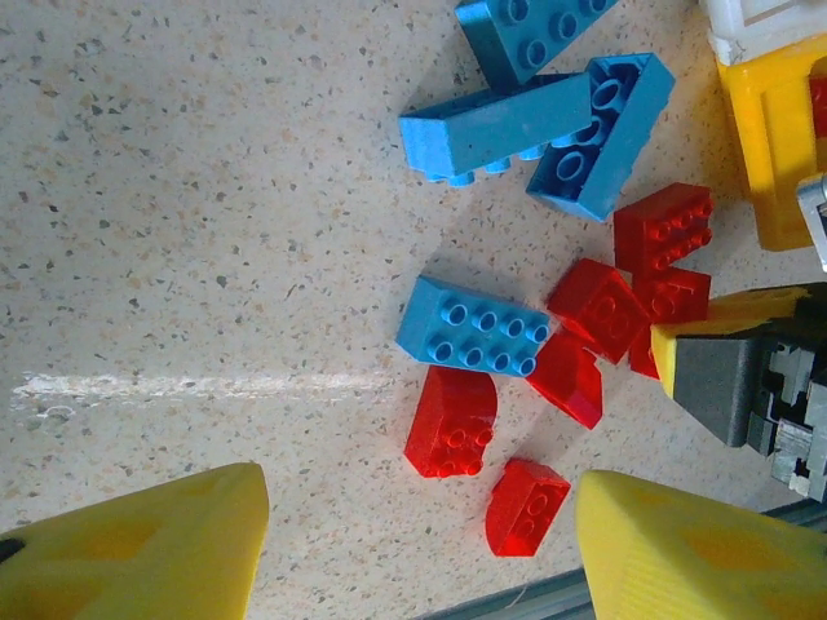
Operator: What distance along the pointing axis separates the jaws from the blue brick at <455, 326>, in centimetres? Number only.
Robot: 11.1
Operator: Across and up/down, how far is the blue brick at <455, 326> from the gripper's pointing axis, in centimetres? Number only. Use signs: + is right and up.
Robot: (1.4, -2.6)
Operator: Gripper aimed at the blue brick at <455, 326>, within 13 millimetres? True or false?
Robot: False.
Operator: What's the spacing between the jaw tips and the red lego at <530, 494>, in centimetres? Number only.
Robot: 19.3
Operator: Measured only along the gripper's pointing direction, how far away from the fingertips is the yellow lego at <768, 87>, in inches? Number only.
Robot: 6.9
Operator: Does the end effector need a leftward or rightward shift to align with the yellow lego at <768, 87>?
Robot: right
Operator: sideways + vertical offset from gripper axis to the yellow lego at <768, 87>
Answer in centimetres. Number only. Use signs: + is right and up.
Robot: (15.1, 6.0)
